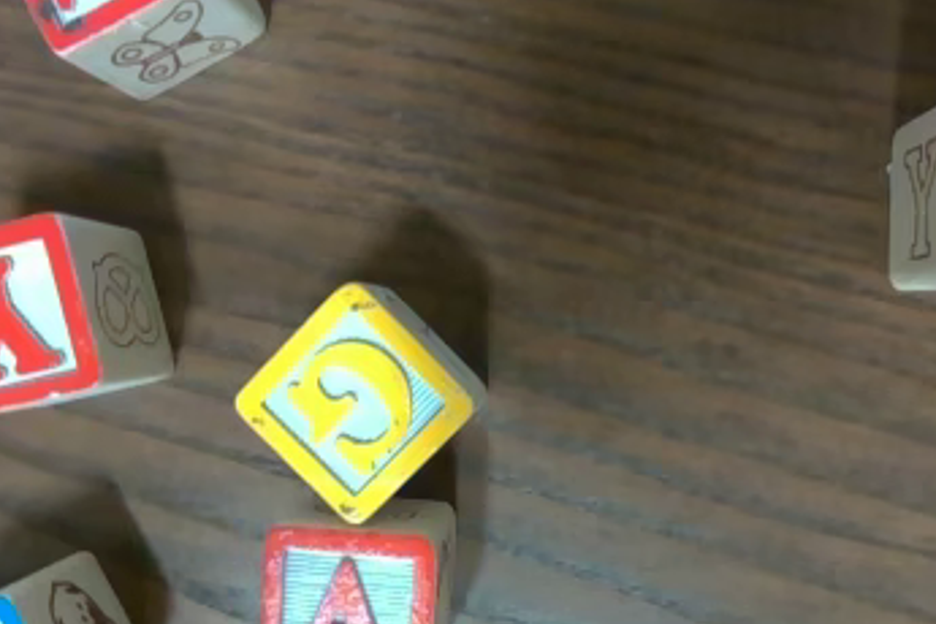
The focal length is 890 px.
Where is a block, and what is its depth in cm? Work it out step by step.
Position in the image: (364, 392)
Endpoints: (295, 333), (424, 462)
Apparent size = √((424 − 295)² + (462 − 333)²) = 182 px
Real size ≈ 3.0 cm
Distance from the camera = focal length × real size / apparent size = 890 × 3.0 / 182 = 14.7 cm
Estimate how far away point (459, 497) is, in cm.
17.9
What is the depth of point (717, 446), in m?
0.174
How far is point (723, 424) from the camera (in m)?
0.173
